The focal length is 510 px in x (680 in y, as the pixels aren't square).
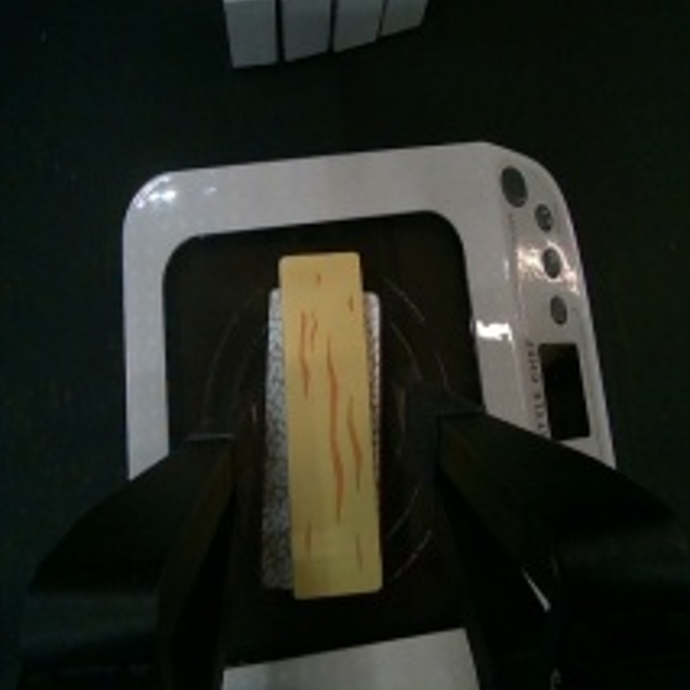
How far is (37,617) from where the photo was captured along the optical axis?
0.068 m

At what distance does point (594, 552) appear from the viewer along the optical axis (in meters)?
0.074

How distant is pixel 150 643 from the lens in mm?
68

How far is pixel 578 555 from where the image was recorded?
7.4 cm

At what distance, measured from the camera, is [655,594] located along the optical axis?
74 millimetres

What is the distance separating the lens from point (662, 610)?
0.075 m

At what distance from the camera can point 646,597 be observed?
0.244 ft
